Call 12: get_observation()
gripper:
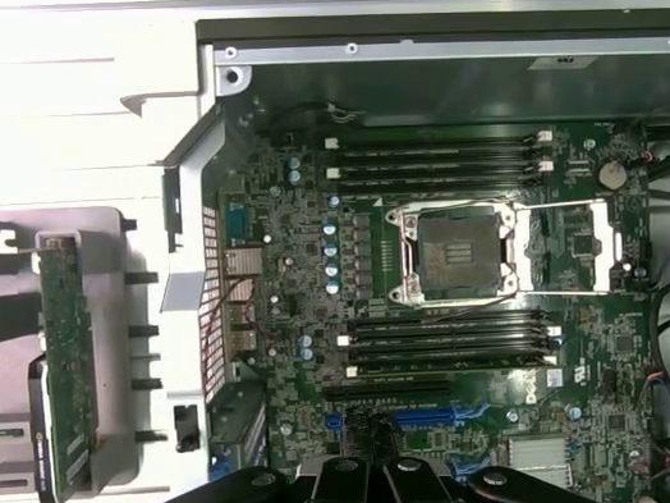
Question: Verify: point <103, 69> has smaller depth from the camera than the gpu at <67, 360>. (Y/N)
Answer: N

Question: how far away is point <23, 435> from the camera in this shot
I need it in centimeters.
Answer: I'd estimate 34.5 centimetres.

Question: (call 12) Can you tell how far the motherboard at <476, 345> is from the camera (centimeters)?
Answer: That's 35.3 centimetres.

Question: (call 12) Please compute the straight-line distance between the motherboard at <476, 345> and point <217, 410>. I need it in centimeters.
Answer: 18.2 centimetres or so.

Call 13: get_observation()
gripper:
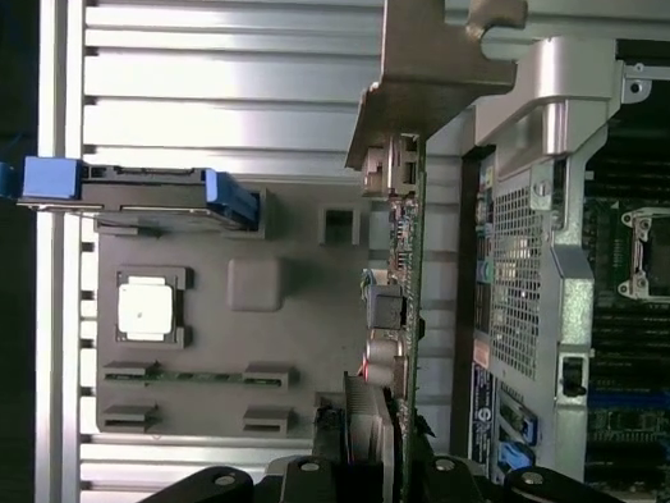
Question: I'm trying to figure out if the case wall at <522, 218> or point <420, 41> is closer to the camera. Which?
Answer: Point <420, 41> is nearer.

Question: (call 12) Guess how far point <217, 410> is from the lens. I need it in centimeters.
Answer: The camera is 28.6 centimetres from point <217, 410>.

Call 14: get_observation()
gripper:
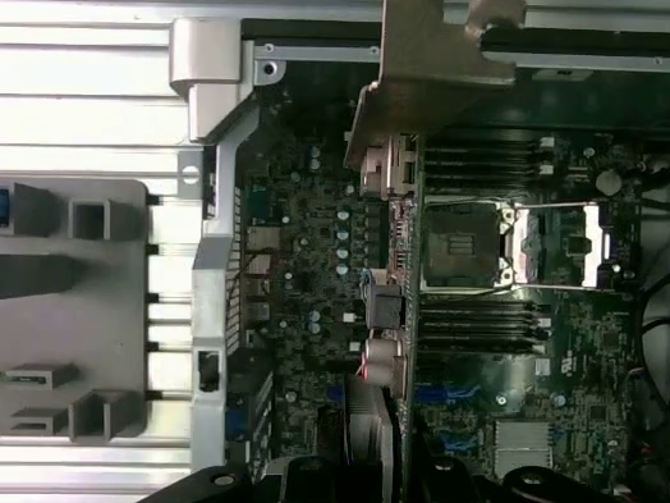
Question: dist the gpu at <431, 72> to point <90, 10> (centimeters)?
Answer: I'd say 41.8 centimetres.

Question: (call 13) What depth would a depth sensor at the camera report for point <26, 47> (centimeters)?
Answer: I'd say 130.9 centimetres.

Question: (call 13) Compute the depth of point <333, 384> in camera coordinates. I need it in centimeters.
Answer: Point <333, 384> sits about 40.3 centimetres away.

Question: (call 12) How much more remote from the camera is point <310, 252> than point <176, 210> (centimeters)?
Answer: Roughly 13.0 centimetres.

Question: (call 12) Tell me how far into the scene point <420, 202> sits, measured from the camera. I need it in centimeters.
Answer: 35.7 centimetres from the camera.

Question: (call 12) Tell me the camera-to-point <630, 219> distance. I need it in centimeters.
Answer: Estimated at 35.8 centimetres.

